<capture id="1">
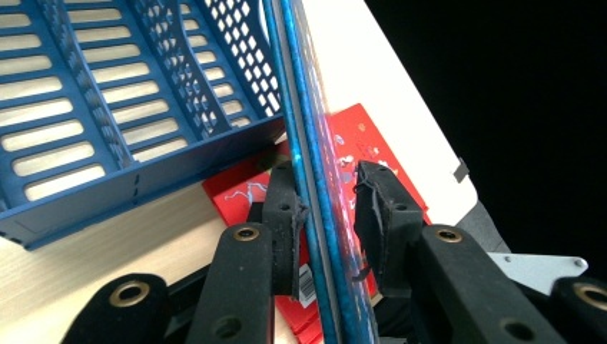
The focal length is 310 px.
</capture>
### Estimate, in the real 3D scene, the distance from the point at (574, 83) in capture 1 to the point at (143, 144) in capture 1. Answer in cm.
99.4

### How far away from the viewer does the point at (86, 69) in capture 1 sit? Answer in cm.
22.7

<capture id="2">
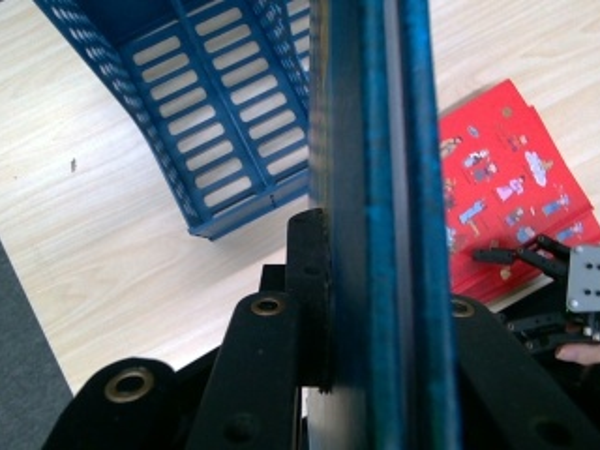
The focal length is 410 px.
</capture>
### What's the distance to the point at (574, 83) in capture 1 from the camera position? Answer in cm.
78.2

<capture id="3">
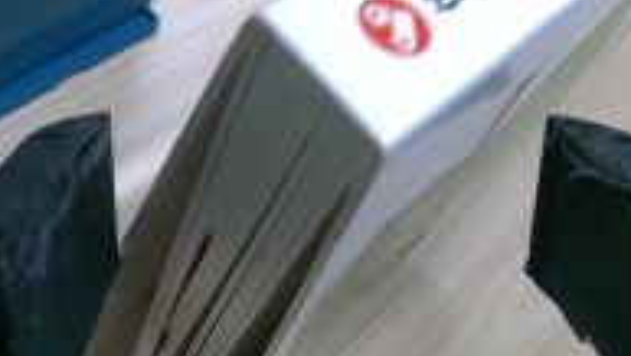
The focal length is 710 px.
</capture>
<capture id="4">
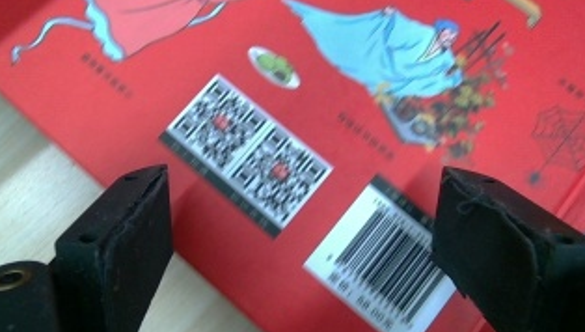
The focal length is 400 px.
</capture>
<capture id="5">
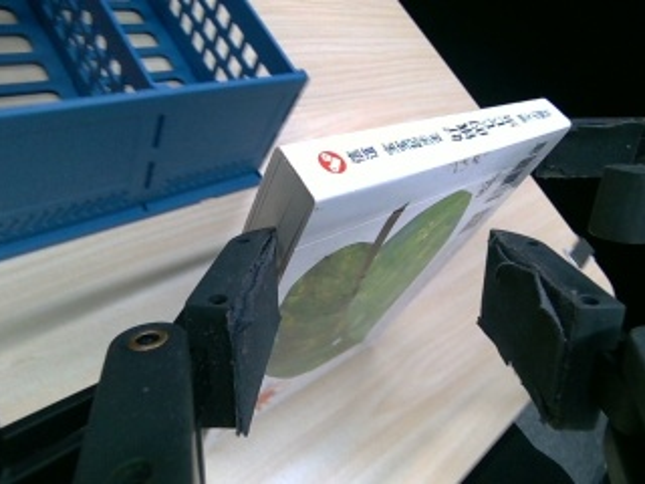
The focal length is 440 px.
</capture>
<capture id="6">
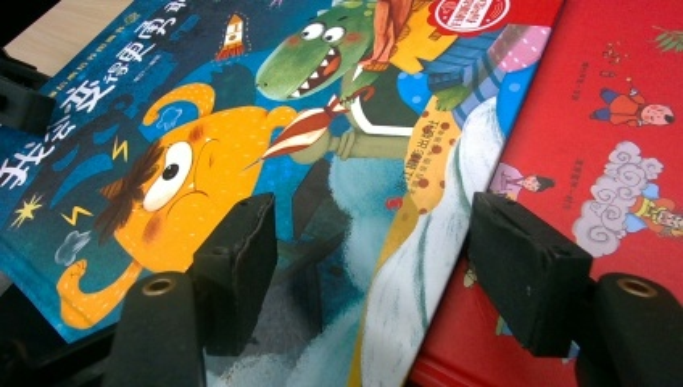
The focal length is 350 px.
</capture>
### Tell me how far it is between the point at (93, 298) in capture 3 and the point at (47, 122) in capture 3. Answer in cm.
16.4

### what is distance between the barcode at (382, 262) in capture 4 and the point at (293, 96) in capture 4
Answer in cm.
5.0

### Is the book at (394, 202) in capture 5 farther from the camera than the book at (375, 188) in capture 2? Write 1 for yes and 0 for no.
1

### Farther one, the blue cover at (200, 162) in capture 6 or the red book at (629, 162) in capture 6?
blue cover

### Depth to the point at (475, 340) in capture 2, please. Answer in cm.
6.8

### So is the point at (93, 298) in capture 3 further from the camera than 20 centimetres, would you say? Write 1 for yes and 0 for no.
0

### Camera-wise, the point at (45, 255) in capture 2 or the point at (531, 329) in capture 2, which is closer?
point at (531, 329) in capture 2

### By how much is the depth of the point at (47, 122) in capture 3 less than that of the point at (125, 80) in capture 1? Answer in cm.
8.0

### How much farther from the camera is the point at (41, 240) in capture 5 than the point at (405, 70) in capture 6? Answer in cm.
8.5

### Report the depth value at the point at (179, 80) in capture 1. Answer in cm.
31.4

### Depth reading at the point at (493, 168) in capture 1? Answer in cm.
109.9

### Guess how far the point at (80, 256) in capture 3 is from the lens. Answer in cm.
8.8

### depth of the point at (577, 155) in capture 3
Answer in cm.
9.3

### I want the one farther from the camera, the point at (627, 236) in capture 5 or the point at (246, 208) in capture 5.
point at (246, 208) in capture 5

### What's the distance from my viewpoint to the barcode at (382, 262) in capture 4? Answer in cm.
10.5

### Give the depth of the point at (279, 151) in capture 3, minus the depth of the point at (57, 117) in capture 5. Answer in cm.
-9.9

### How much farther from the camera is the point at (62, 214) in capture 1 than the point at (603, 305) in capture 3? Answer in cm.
13.2

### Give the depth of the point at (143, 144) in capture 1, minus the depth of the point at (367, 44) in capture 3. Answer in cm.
24.4

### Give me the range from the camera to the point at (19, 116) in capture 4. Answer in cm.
13.9

